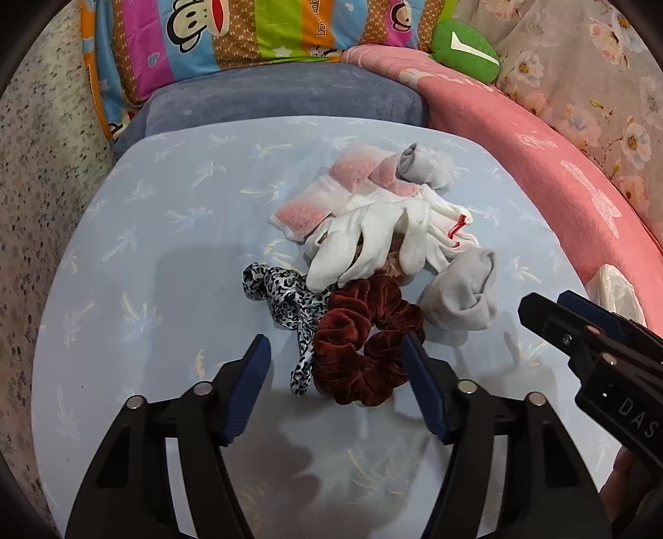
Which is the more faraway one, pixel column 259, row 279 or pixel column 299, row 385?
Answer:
Comparing how far pixel column 259, row 279 and pixel column 299, row 385 are from the camera, the farther is pixel column 259, row 279.
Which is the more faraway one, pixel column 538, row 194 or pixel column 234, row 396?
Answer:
Comparing how far pixel column 538, row 194 and pixel column 234, row 396 are from the camera, the farther is pixel column 538, row 194.
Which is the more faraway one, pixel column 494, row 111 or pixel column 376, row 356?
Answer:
Comparing how far pixel column 494, row 111 and pixel column 376, row 356 are from the camera, the farther is pixel column 494, row 111.
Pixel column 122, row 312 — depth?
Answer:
Pixel column 122, row 312 appears at a camera distance of 5.8 in.
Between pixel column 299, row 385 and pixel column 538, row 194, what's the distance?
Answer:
Pixel column 299, row 385 and pixel column 538, row 194 are 21.7 in apart.
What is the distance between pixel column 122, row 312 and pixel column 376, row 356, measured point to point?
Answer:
The direct distance between pixel column 122, row 312 and pixel column 376, row 356 works out to 7.8 in.
